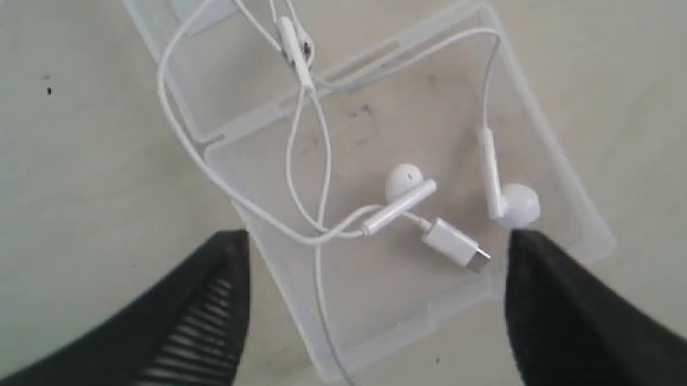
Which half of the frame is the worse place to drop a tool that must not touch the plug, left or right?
right
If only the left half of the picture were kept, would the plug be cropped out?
yes
